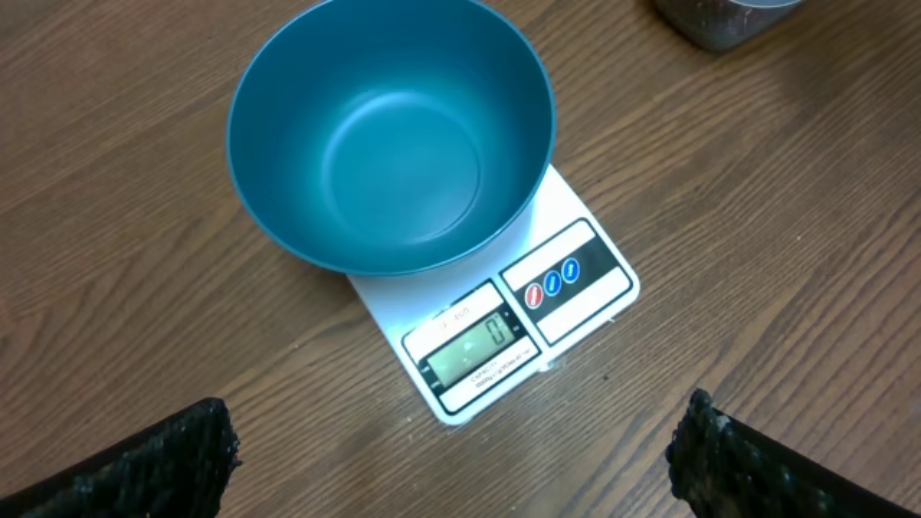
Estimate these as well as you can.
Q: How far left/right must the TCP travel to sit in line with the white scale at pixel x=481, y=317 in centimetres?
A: It comes to 1.2 cm right.
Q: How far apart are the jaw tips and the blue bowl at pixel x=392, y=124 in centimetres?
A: Close to 25.0 cm.
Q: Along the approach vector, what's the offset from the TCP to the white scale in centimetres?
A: 17.4 cm.
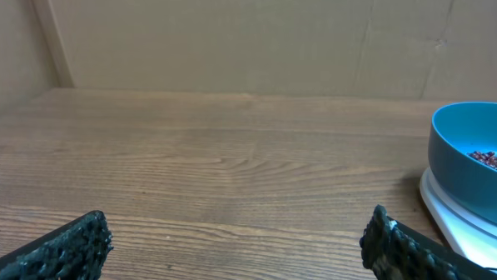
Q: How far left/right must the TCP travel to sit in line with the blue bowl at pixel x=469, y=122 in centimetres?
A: It comes to 28.2 cm right.
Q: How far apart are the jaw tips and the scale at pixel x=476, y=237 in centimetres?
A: Close to 28.7 cm.
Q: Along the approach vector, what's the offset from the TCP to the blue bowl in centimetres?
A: 23.2 cm.
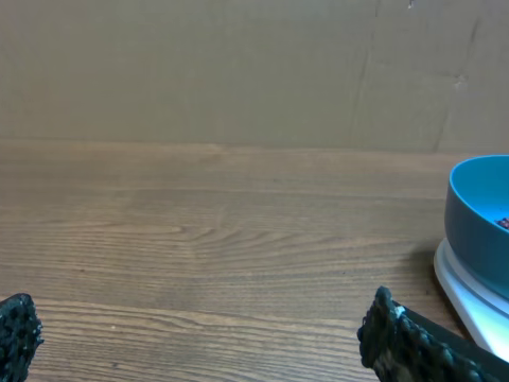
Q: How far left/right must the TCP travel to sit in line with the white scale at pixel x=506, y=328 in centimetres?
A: It comes to 22.6 cm right.
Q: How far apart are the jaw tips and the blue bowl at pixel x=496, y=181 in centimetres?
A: Close to 37.0 cm.
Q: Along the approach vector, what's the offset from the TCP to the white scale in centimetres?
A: 11.6 cm.
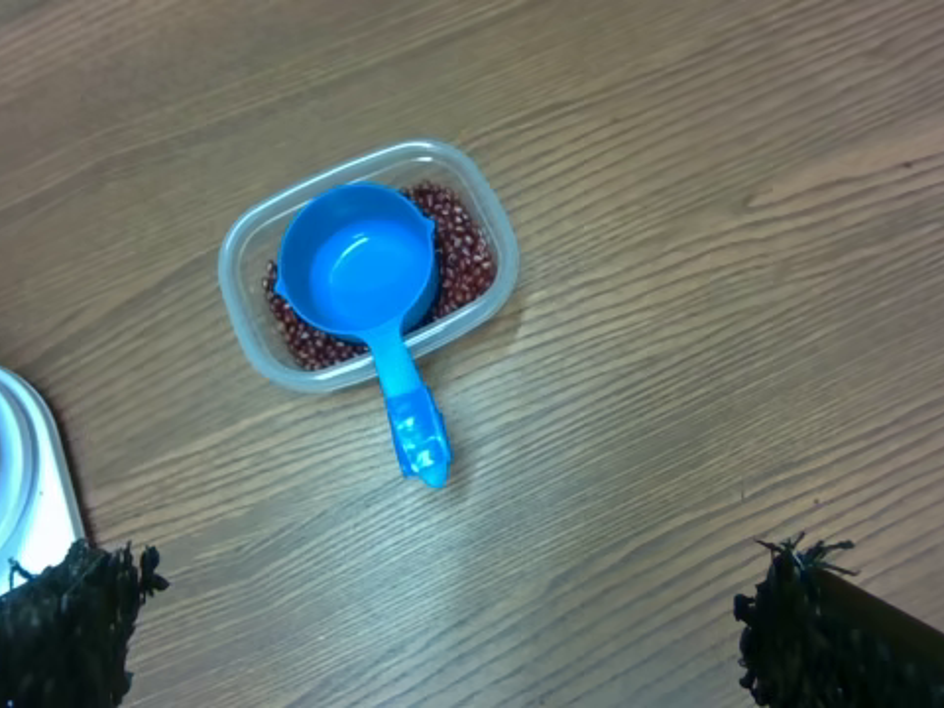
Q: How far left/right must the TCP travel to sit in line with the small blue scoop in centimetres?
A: It comes to 5.8 cm left.
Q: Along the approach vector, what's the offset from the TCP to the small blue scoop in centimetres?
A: 30.3 cm.
